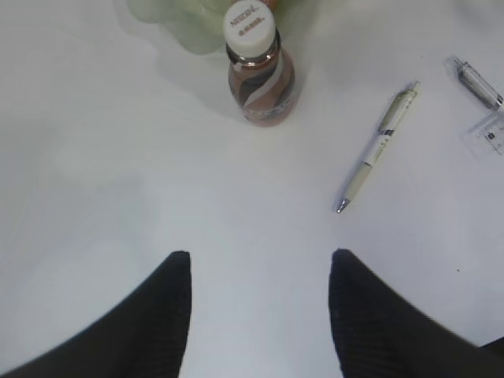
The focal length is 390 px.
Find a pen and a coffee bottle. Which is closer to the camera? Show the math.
Pen: pixel (402, 102), depth: about 37.4 cm
Coffee bottle: pixel (261, 68), depth: about 26.8 cm
Depths: 26.8 < 37.4
Closer: coffee bottle
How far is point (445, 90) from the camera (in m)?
0.380
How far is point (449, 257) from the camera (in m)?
0.363
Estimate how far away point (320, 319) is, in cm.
36.9
